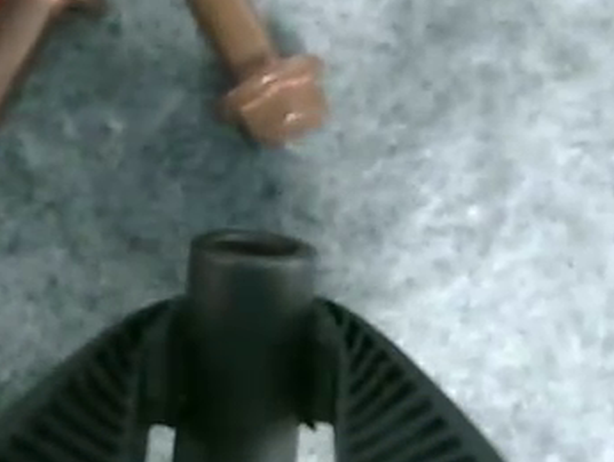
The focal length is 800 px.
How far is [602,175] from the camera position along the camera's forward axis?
5.67 inches

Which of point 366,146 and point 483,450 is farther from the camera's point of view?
point 366,146

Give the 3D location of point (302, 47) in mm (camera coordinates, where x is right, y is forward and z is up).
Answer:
(-1, 140, 33)

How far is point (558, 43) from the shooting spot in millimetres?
144

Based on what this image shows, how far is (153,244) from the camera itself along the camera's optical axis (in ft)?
0.45

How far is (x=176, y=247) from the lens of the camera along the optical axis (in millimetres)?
137

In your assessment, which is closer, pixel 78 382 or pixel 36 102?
pixel 78 382

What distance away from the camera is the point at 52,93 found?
0.447 ft

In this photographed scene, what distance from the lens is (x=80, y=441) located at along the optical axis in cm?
9.4

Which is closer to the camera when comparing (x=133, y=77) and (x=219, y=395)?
(x=219, y=395)

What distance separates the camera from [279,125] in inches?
5.13

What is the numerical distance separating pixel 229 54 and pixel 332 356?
53 millimetres

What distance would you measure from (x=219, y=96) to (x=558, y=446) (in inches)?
3.31

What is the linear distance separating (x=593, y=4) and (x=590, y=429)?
75 millimetres

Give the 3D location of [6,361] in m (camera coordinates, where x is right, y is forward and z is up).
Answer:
(-0.050, 0.135, -0.022)

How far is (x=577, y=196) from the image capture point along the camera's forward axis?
144mm

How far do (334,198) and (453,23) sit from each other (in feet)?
0.12

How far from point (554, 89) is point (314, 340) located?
0.213 feet

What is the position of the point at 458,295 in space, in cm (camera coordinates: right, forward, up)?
(2.6, 14.1, -1.1)

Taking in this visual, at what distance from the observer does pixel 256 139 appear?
0.14 m
